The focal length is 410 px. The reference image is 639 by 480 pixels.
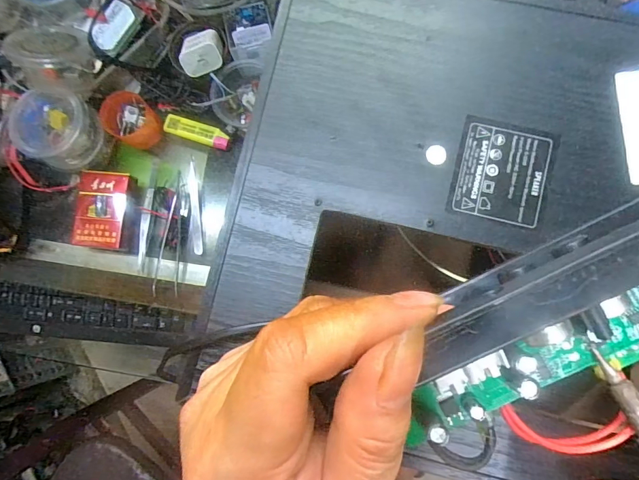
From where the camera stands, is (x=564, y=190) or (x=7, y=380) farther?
(x=7, y=380)

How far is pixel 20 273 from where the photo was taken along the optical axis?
0.535 metres

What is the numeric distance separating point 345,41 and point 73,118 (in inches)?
13.64

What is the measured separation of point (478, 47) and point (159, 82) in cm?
38.3

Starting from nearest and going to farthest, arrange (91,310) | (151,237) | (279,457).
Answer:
(279,457)
(151,237)
(91,310)

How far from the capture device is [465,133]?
21.8cm

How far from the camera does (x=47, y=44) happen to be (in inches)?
16.61

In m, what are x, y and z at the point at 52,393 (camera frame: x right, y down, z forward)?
(-0.738, 0.422, 1.133)

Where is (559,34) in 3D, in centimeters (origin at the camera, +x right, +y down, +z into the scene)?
(12.9, -11.0, 22.3)

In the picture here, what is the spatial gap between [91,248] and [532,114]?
474 mm

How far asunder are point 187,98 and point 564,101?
16.50 inches

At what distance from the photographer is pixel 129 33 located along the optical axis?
0.452 m

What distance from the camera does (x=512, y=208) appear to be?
0.695 feet

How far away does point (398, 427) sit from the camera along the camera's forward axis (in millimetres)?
112

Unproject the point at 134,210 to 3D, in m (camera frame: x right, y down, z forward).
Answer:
(-0.213, -0.034, 0.477)

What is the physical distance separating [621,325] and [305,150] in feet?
0.518

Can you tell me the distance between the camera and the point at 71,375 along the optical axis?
3.901 feet

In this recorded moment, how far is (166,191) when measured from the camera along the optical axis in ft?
1.606

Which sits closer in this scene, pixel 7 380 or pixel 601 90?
pixel 601 90

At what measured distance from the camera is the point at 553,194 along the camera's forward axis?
211mm

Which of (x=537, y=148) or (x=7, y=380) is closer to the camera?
(x=537, y=148)

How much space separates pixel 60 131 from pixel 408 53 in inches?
15.76

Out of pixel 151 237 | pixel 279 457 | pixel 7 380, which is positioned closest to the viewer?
pixel 279 457
